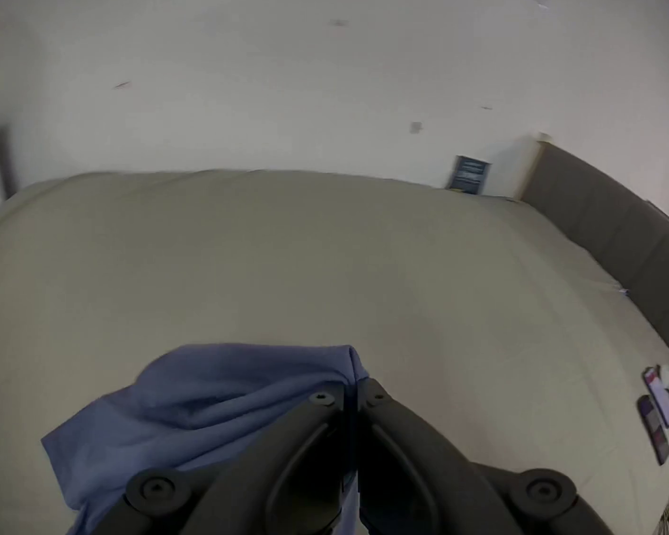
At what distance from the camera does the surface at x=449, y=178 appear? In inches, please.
36.4 in from the camera.
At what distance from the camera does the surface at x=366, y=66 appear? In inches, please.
26.6 in from the camera.
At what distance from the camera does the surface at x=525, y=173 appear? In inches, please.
38.2 in from the camera.
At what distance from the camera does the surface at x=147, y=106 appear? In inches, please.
23.4 in from the camera.
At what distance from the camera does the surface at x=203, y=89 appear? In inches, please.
24.3 in from the camera.
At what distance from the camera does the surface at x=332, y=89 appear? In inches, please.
27.5 in from the camera.
